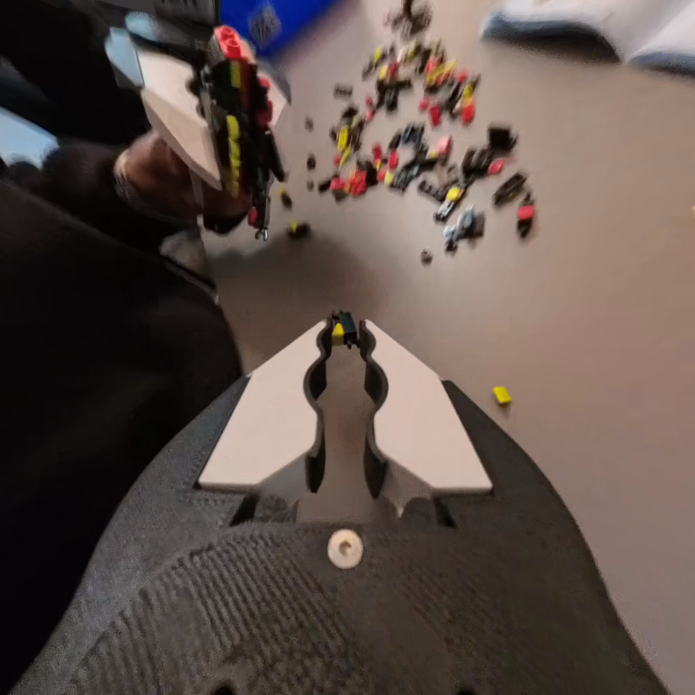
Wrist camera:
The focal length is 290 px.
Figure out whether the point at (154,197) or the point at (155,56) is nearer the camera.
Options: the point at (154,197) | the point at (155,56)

the point at (155,56)

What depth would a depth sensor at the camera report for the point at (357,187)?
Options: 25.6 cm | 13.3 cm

25.6 cm

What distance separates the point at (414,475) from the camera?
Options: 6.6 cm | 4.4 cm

6.6 cm

